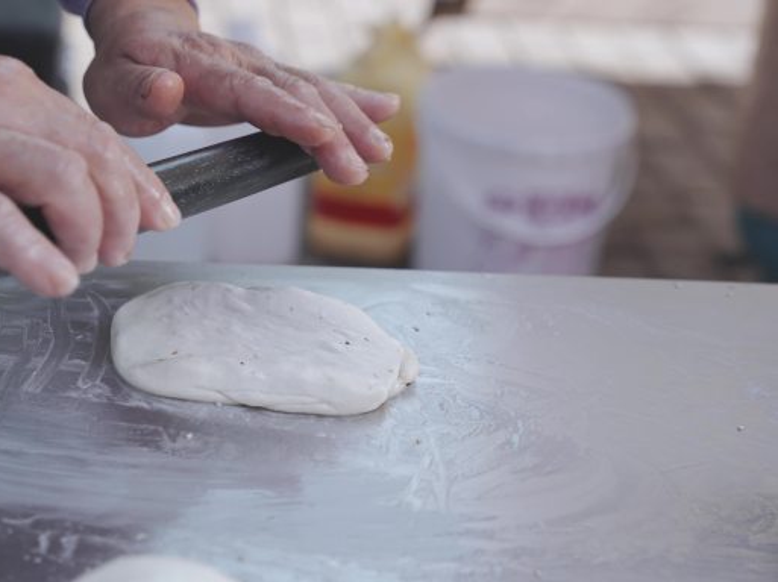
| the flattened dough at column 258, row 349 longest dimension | 0.20 m |
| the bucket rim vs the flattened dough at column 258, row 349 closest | The flattened dough |
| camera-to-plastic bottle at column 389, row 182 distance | 1.95 m |
